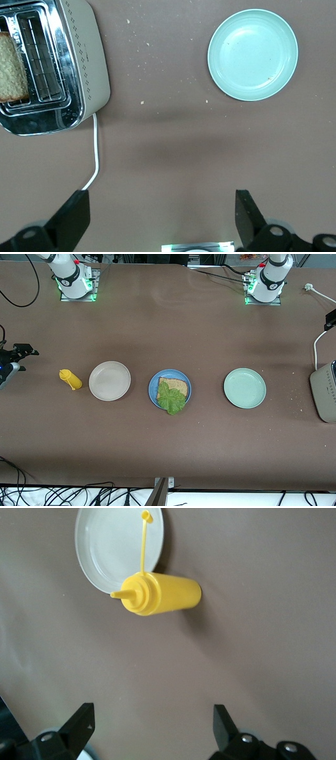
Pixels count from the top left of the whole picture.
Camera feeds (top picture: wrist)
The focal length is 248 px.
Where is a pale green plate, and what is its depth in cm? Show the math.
Position in the image: (252, 53)
Endpoints: (219, 88), (286, 22)
Apparent size = sqrt((286 - 219)^2 + (88 - 22)^2) = 94 px
True size: about 19.9 cm
Distance = focal length * true size / apparent size = 248 * 19.9 / 94 = 52.5 cm
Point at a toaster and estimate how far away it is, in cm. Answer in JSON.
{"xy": [87, 48], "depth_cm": 44.9}
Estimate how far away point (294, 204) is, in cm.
63.8
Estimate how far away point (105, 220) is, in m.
0.65
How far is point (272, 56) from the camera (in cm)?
55.5
